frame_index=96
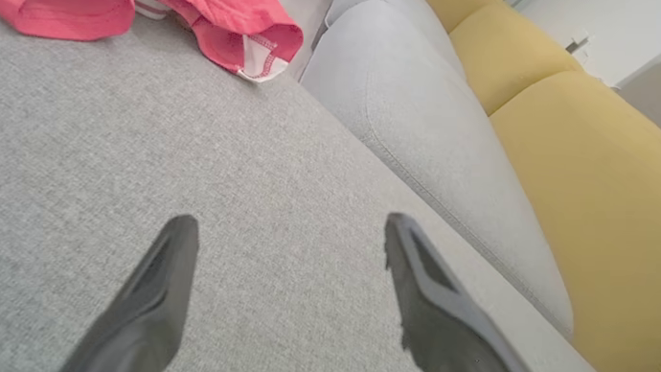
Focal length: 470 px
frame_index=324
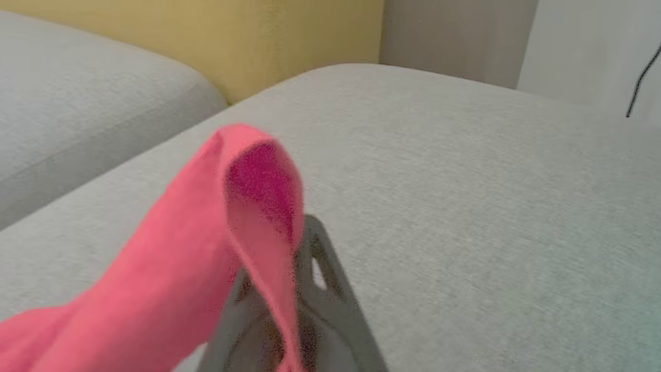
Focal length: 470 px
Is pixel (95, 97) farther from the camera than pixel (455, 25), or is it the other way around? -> pixel (455, 25)
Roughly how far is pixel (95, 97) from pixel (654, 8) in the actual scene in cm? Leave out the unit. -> 87.0
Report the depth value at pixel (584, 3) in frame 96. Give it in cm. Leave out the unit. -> 256.2
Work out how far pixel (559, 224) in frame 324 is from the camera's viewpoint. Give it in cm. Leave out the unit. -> 31.2
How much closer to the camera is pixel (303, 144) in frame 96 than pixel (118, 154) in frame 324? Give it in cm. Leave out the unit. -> 15.2
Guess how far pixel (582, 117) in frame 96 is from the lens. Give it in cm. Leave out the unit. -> 133.6
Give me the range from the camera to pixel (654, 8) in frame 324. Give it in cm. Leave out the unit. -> 79.8
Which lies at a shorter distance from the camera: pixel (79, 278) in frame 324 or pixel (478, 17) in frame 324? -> pixel (79, 278) in frame 324
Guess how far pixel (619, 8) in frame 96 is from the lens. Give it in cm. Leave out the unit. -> 225.0
